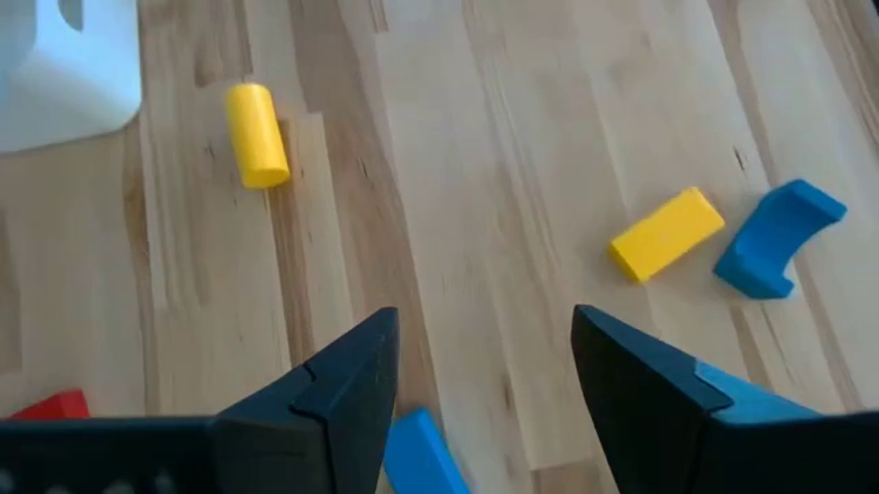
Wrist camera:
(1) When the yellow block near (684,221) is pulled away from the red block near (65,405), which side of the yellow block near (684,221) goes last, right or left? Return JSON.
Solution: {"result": "left"}
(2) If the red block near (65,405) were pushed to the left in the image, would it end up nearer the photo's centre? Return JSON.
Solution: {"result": "no"}
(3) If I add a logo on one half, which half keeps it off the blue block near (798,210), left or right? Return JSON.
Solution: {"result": "left"}
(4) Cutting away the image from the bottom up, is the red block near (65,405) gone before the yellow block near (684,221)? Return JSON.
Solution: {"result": "yes"}
